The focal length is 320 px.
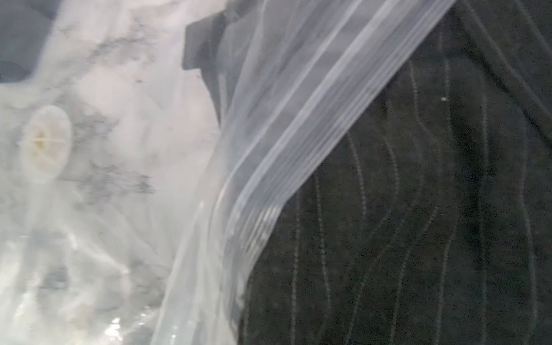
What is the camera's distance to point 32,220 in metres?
0.25

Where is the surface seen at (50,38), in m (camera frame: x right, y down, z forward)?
(-0.187, -0.102, 0.272)

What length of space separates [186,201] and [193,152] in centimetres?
2.9

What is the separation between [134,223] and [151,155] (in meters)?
0.04

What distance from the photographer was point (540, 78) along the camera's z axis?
115 mm

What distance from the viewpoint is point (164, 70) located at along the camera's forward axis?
0.738 ft

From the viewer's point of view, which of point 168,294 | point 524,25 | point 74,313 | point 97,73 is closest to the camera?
point 524,25

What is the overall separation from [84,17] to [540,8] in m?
0.29

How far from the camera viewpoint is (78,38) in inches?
10.22

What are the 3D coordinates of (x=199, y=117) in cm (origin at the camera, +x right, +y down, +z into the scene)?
(-5.0, -3.2, 21.1)

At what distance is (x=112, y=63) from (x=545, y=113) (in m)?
0.25

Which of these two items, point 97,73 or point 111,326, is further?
point 97,73

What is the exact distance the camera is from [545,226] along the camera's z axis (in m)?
0.10

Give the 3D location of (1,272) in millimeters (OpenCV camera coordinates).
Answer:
(-223, 77, 252)

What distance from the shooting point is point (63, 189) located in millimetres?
241

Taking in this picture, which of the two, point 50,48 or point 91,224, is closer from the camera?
point 91,224

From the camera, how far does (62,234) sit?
0.23 meters

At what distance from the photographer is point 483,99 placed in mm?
119

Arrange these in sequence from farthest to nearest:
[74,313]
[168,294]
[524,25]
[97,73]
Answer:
[97,73] → [74,313] → [168,294] → [524,25]

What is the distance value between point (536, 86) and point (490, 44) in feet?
0.07

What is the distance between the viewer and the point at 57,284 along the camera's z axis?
0.23 metres

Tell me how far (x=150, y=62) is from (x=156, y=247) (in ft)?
0.39

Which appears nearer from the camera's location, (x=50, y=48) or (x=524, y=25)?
(x=524, y=25)
